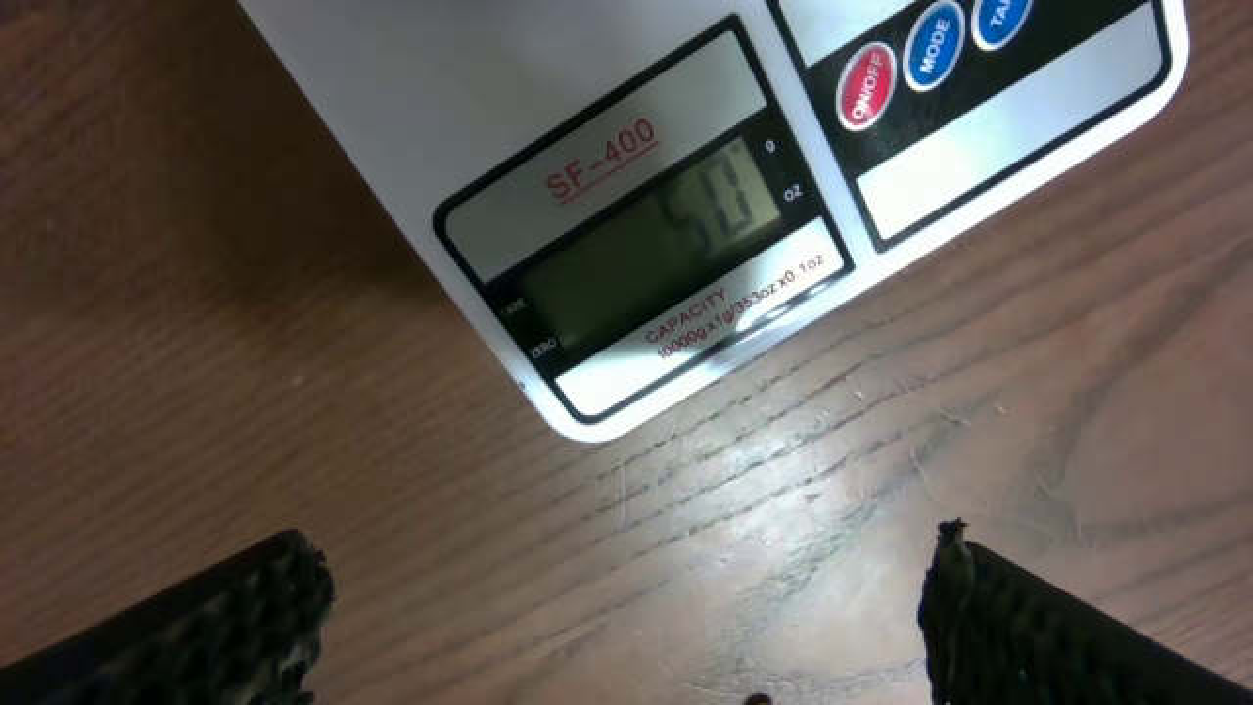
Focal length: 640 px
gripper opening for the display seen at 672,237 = 21 mm
